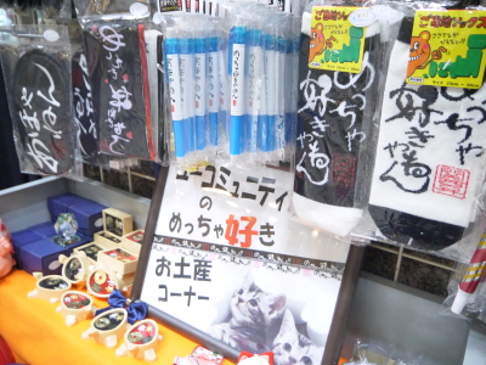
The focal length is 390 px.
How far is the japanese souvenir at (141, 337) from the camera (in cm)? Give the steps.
Endpoints: (116, 355), (155, 321)
Real size ~ 7.2 cm
Apparent size = sqrt((155 - 116)**2 + (355 - 321)**2) = 52 px
Distance = focal length * real size / apparent size = 390 * 7.2 / 52 = 54.0 cm
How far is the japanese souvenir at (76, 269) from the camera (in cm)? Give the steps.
Endpoints: (78, 251), (78, 288)
Real size ~ 6.4 cm
Apparent size = 288 - 251 = 37 px
Distance = focal length * real size / apparent size = 390 * 6.4 / 37 = 67.5 cm
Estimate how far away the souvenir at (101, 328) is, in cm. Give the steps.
Endpoints: (82, 333), (125, 332)
Real size ~ 6.0 cm
Apparent size = sqrt((125 - 82)**2 + (333 - 332)**2) = 43 px
Distance = focal length * real size / apparent size = 390 * 6.0 / 43 = 54.4 cm
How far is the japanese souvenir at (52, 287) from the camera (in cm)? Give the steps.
Endpoints: (27, 296), (71, 284)
Real size ~ 7.1 cm
Apparent size = sqrt((71 - 27)**2 + (296 - 284)**2) = 46 px
Distance = focal length * real size / apparent size = 390 * 7.1 / 46 = 60.2 cm
